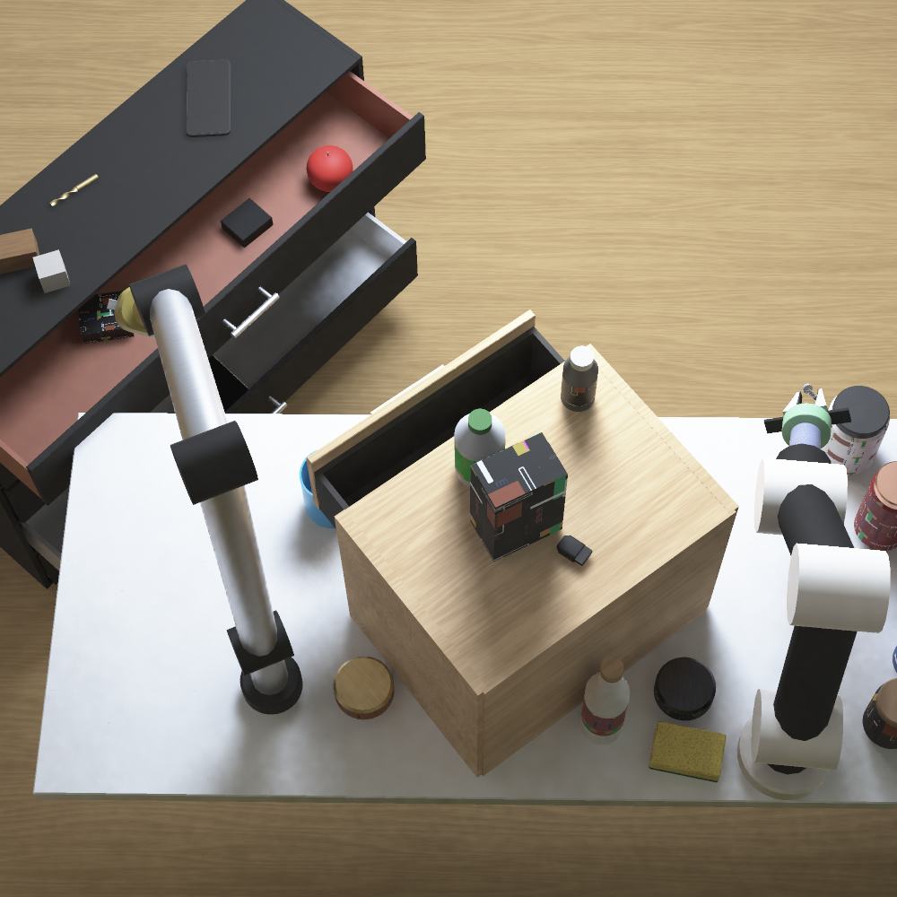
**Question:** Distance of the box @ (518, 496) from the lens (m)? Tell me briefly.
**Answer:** Maybe 2.21 m.

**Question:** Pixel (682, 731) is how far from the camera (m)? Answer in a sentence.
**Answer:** The depth is 2.57 m.

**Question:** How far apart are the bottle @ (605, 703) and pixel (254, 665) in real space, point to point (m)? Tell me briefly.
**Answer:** Roughly 0.47 m in a straight line.

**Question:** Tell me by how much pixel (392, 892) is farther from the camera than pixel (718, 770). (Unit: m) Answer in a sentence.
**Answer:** My estimate is 0.59 m.

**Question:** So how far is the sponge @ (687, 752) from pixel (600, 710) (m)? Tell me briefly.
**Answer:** Around 0.17 m.

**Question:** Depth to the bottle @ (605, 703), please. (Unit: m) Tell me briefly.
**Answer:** Close to 2.45 m.

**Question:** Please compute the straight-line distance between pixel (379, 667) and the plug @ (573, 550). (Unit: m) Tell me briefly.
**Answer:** Close to 0.41 m.

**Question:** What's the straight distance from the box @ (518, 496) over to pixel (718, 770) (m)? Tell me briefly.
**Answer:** ~0.59 m

